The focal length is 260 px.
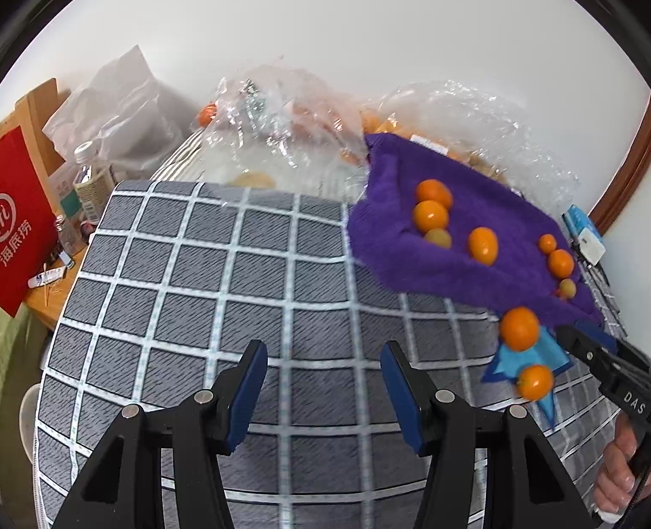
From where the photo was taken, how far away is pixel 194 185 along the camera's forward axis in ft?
0.64

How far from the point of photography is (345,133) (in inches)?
10.54

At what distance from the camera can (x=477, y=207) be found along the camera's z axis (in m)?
0.30

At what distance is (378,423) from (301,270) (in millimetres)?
112

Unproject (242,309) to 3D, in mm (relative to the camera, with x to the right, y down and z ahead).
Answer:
(-51, 28, 154)

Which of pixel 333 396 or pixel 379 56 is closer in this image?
pixel 333 396

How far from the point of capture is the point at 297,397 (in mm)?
129

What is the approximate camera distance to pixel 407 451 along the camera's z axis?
0.12m

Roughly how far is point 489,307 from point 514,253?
12.4cm

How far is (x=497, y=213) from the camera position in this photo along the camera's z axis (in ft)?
1.03

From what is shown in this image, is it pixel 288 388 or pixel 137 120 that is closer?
pixel 288 388

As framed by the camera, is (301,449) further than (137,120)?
No

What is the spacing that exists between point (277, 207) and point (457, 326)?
0.17 metres

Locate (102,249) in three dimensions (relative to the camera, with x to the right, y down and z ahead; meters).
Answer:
(-0.172, -0.014, 0.147)

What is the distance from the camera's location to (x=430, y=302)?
191 millimetres

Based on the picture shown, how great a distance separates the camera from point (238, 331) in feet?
0.47

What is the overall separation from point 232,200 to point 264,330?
0.363 ft

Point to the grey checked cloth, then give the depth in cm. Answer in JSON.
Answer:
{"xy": [209, 282], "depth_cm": 15.9}
